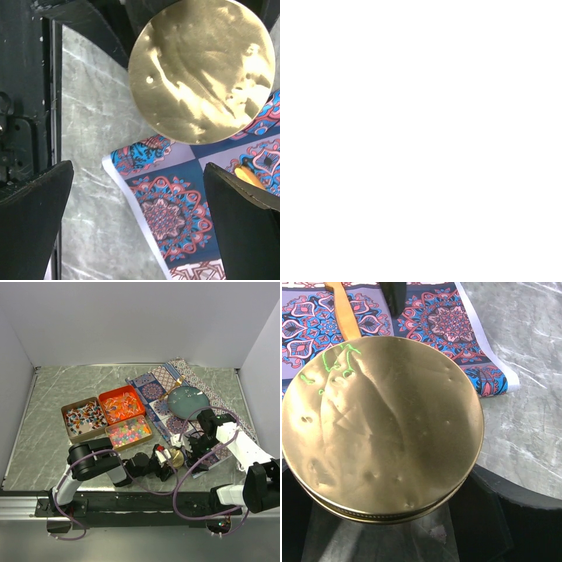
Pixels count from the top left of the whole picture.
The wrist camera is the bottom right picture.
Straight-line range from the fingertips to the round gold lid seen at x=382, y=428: seven centimetres.
